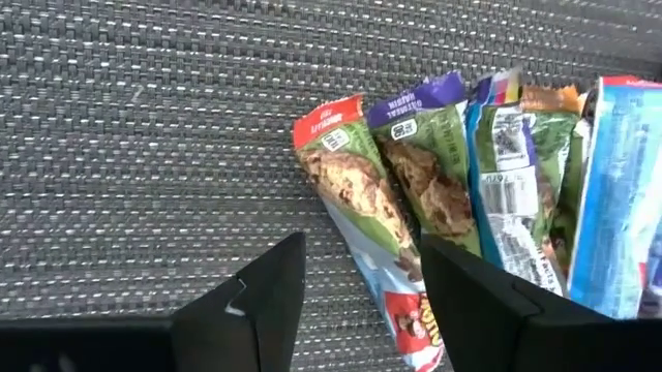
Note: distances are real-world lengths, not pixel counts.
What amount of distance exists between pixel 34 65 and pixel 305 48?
0.099m

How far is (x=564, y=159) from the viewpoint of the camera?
15.1cm

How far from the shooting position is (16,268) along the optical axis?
0.130 metres

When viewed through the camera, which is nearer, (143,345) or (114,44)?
(143,345)

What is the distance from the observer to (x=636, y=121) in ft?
0.475

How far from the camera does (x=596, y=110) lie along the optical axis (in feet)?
0.497

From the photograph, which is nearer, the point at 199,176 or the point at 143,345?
the point at 143,345

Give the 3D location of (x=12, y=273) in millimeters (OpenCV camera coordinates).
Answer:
(-126, 33, 130)

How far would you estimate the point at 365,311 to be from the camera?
16.8cm

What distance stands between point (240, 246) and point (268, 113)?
2.34 inches

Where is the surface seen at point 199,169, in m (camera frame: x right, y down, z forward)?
(-0.056, -0.008, 0.139)

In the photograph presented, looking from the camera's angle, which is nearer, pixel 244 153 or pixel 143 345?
pixel 143 345

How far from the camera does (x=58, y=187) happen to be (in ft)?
0.422

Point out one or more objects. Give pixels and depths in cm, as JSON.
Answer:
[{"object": "red-ended bar", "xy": [356, 222], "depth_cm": 13.2}]

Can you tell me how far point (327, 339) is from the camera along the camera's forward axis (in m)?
0.166

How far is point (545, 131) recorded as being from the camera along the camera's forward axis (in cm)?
14.3

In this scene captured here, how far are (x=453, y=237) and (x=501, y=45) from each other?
0.311ft

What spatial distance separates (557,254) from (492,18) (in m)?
0.113
